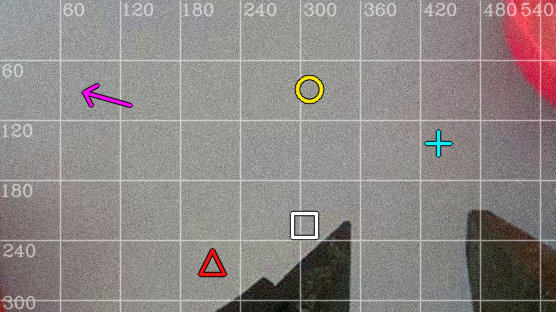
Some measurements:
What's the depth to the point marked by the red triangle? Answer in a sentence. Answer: The estimated depth of the point marked by the red triangle from the camera is 22.8 cm.
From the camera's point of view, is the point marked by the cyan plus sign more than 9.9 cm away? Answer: yes
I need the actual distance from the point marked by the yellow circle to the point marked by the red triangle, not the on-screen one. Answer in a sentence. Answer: The vector from the point marked by the yellow circle to the point marked by the red triangle has a length of 8.7 cm.
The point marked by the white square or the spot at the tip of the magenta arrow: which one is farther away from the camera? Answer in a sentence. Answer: Of the point marked by the white square and the spot at the tip of the magenta arrow, the camera is farther from the spot at the tip of the magenta arrow.
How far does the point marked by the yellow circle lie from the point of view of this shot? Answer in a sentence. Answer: In this image, the depth of the point marked by the yellow circle is roughly 23.8 cm.
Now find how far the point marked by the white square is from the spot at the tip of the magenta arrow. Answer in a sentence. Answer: The vector from the spot at the tip of the magenta arrow to the point marked by the white square has a length of 12.2 cm.
